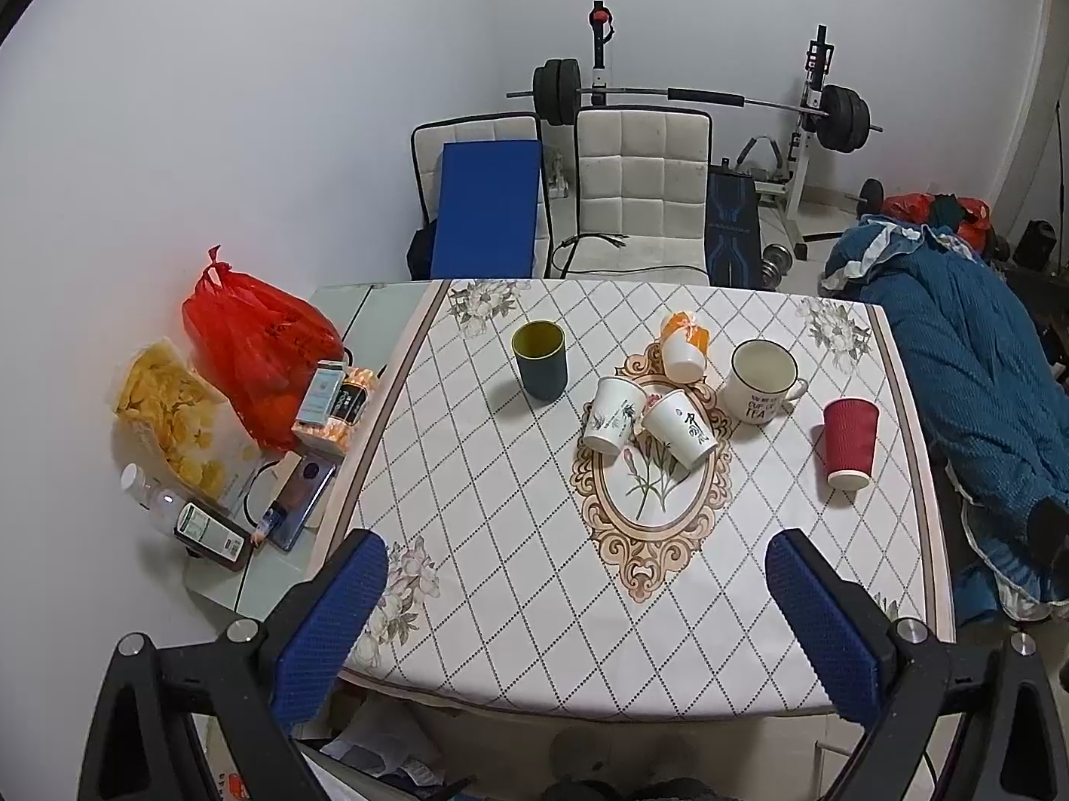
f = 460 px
**Which way should the gripper drift, left or right, to bump into the white mug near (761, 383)?**
right

**Which way should a wrist camera swing, right or left, to re-center its view from the dark green cup near (539, 345) to the red paper cup near (849, 420)?**
right

